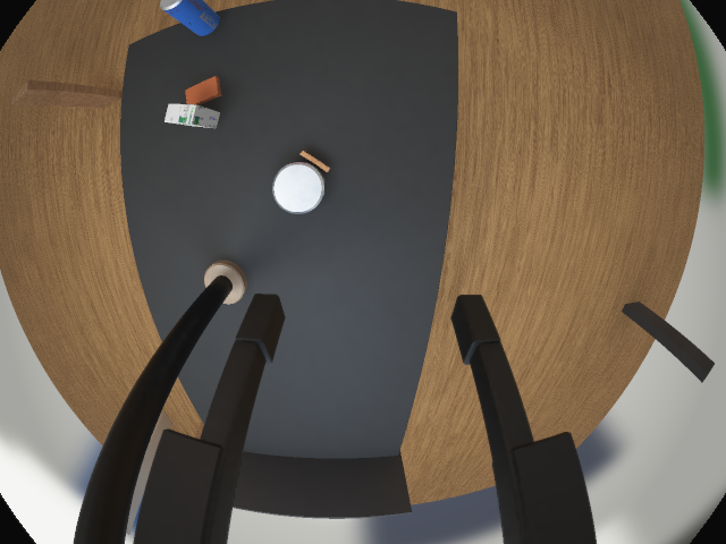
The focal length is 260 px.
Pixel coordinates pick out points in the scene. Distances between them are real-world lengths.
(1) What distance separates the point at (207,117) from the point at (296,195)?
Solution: approximately 20.8 centimeters
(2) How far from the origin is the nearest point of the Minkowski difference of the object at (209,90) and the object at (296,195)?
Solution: approximately 18.9 centimeters
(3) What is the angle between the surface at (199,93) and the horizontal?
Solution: approximately 0 deg
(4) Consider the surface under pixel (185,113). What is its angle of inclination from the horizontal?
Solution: approximately 0 deg
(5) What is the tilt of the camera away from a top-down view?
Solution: approximately 24 deg
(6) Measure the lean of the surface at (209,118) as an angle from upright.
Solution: approximately 0 deg
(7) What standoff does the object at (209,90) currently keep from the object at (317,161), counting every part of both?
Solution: approximately 19.3 centimeters
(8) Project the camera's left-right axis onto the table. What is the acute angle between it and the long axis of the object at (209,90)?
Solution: approximately 10 deg
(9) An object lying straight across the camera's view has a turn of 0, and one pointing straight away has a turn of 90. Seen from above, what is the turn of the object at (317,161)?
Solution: approximately 36 deg
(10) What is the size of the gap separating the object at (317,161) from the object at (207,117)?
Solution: approximately 17.0 centimeters
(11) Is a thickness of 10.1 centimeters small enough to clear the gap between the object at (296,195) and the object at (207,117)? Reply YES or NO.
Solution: YES
